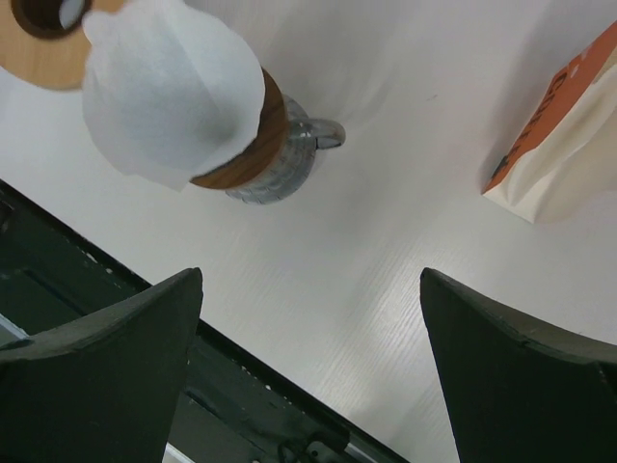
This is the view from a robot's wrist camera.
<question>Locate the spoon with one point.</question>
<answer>I don't see any spoon in this image.</answer>
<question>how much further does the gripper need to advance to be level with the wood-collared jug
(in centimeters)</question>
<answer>14 cm</answer>
